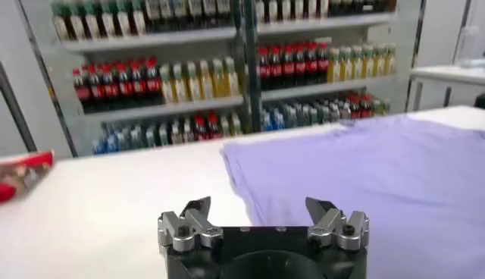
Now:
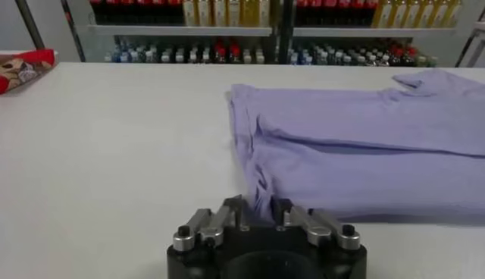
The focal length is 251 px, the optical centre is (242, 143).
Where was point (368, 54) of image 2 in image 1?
[331, 104]
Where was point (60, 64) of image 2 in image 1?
[58, 163]
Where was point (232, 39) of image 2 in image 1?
[208, 109]
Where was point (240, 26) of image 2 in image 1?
[215, 99]
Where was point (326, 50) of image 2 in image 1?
[294, 106]
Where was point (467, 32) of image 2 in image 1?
[407, 77]
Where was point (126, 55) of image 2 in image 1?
[113, 137]
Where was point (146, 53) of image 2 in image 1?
[131, 133]
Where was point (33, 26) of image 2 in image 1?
[23, 122]
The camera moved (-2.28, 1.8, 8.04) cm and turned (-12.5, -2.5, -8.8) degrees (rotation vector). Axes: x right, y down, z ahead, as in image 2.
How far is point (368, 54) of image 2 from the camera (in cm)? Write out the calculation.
In image 1: (331, 104)
Lens distortion: small
With the camera's turn undone = (331, 104) rotated by (12.5, 2.5, 8.8) degrees = (359, 60)
Disparity in x = 359 − 368 = -9 px, too small to triangulate
Depth ≈ 142.2 cm
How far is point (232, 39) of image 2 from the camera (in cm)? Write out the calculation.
In image 1: (208, 109)
Lens distortion: small
With the camera's turn undone = (208, 109) rotated by (12.5, 2.5, 8.8) degrees = (228, 47)
Disparity in y = 47 − 39 = 8 px, too small to triangulate
Depth ≈ 146.5 cm
